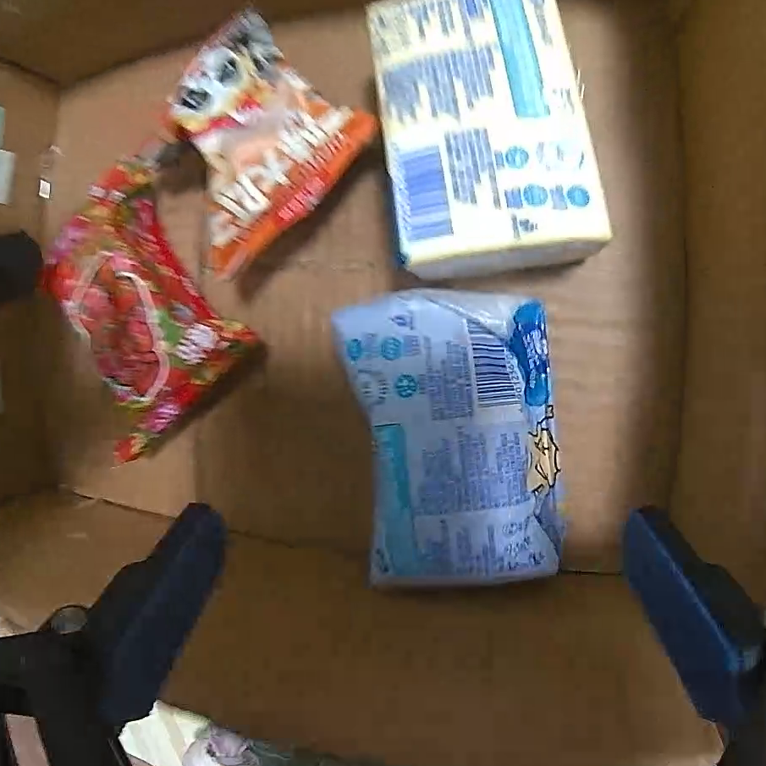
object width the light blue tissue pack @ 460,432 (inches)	2.3
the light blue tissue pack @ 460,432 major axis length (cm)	8.9
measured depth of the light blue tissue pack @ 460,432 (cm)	14.6
